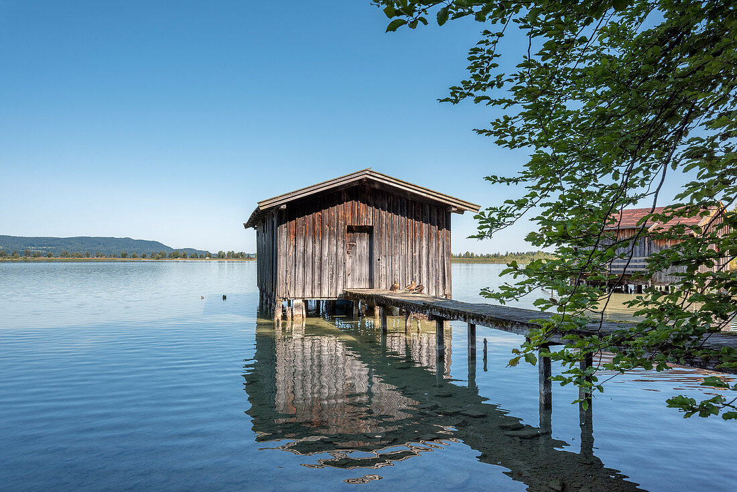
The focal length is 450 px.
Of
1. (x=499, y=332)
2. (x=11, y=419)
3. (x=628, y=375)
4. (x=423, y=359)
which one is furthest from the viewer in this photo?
(x=499, y=332)

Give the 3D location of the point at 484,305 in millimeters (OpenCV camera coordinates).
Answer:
(2761, 1416, 10844)

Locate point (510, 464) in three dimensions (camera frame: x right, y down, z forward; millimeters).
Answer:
(1753, 2707, 5617)

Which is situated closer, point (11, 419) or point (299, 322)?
point (11, 419)

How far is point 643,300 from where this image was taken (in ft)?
12.1

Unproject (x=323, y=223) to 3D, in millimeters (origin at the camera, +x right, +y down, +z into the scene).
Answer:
(-1698, -855, 17297)

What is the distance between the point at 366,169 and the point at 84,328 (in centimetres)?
1204

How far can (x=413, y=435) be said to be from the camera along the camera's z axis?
657 cm

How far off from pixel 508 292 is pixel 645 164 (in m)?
1.67

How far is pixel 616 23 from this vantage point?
4.16m

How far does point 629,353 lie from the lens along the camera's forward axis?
10.1ft

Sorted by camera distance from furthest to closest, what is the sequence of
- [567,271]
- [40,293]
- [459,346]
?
1. [40,293]
2. [459,346]
3. [567,271]

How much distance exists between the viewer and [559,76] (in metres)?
4.07

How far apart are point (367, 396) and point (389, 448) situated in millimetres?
2561

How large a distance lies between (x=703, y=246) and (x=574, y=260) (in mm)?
880

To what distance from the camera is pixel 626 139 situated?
10.7ft

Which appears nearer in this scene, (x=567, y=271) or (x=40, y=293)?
(x=567, y=271)

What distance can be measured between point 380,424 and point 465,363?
512cm

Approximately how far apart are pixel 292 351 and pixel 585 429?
8185 mm

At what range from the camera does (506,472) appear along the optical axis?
541cm

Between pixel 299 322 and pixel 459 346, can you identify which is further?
pixel 299 322

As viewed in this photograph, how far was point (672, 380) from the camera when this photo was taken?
9422 millimetres

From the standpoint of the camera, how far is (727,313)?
3330 millimetres
